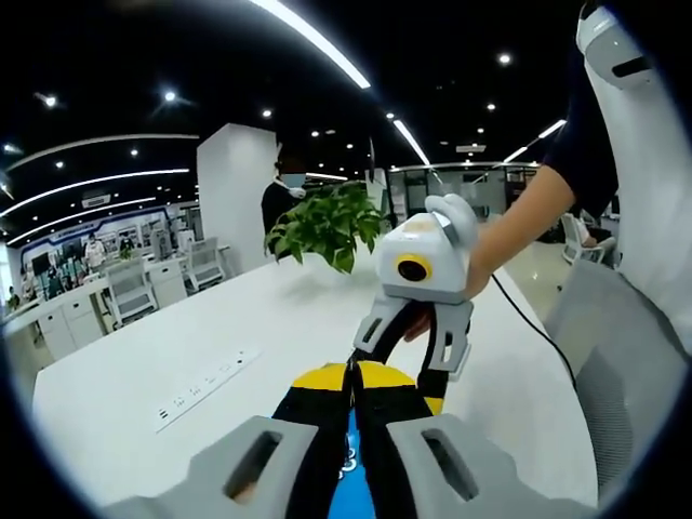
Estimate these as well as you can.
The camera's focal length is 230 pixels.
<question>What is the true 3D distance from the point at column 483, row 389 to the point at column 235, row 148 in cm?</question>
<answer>About 369.4 centimetres</answer>
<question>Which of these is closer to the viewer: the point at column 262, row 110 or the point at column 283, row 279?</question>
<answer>The point at column 283, row 279</answer>
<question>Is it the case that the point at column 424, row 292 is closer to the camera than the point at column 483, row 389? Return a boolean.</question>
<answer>True</answer>
